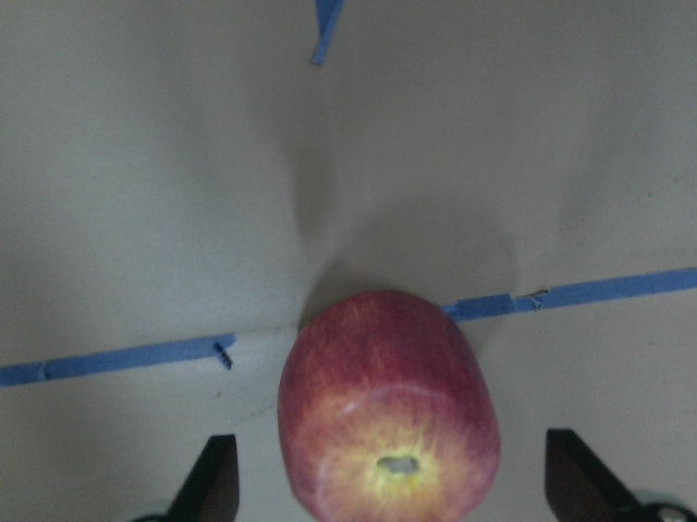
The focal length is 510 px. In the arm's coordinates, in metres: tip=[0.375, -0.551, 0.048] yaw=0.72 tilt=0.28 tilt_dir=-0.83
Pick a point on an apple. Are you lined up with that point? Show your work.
Apple: at (388, 430)
Going straight down, the gripper lands at: (387, 443)
Error right in the picture ≈ 0.000 m
Error up in the picture ≈ 0.015 m
Picture right, in the arm's axes = (cos(yaw), sin(yaw)) = (cos(0.72), sin(0.72)) = (0.752, 0.659)
Picture up, in the arm's axes = (-sin(yaw), cos(yaw)) = (-0.659, 0.752)
Move = error right · picture right + error up · picture up = 0.000 · (0.752, 0.659) + 0.015 · (-0.659, 0.752) = (-0.010, 0.011) m
Goal = tip + move = (0.375, -0.551) + (-0.010, 0.011) = (0.365, -0.540) m
Length of the move = √((-0.010)² + 0.011²) = 0.015 m
Lined up (within 0.02 m)? 0.015 < 0.02, so yes
